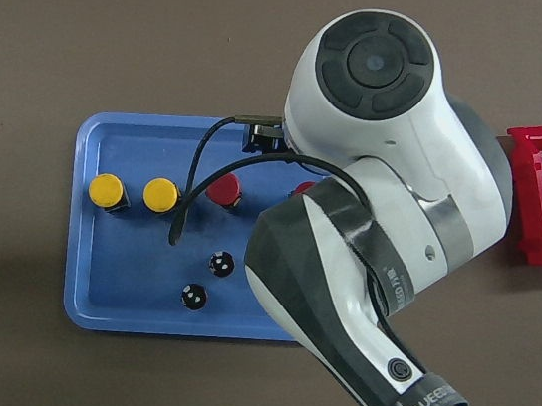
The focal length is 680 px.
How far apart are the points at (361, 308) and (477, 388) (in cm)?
50.5
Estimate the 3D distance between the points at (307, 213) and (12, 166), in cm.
52.8
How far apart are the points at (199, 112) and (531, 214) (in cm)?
42.8
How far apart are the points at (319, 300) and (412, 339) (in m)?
0.481
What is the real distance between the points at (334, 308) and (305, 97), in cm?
13.0
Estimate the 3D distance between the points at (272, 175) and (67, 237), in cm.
26.7
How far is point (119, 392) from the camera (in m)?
0.834
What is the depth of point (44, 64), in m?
0.880
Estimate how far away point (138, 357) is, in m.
0.838
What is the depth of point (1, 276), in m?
0.846
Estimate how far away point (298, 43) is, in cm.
88.1
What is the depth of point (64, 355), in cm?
83.7
